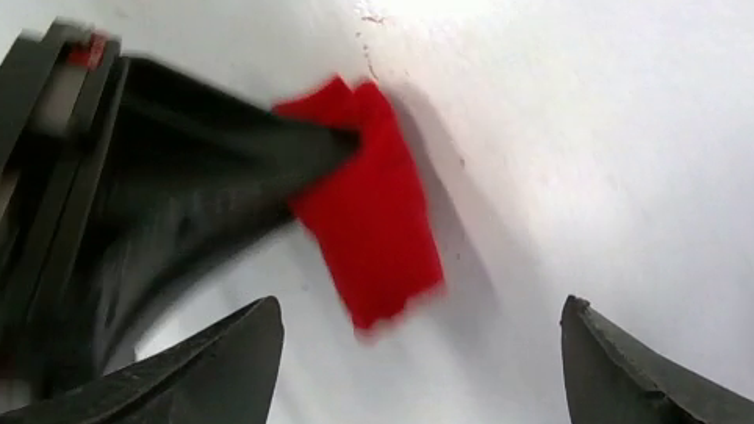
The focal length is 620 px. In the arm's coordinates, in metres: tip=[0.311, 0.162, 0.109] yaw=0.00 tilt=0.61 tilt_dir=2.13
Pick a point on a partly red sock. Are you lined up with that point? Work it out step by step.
Partly red sock: pixel (363, 213)
Where the gripper would land if lowered straight down: (523, 197)
Gap right in the image ≈ -0.048 m
Gap up in the image ≈ 0.001 m
Image right, in the arm's axes = (cos(yaw), sin(yaw)) = (cos(0.00), sin(0.00)) = (1.000, 0.000)
Image up, in the arm's axes = (-sin(yaw), cos(yaw)) = (0.000, 1.000)
Move = gap right * image right + gap up * image up = -0.048 * (1.000, 0.000) + 0.001 * (0.000, 1.000) = (-0.048, 0.001) m
Target = tip + move = (0.311, 0.162) + (-0.048, 0.001) = (0.263, 0.163) m
Distance to move = sqrt((-0.048)^2 + 0.001^2) = 0.048 m
Lined up (within 0.02 m)? 0.048 >= 0.02, so no
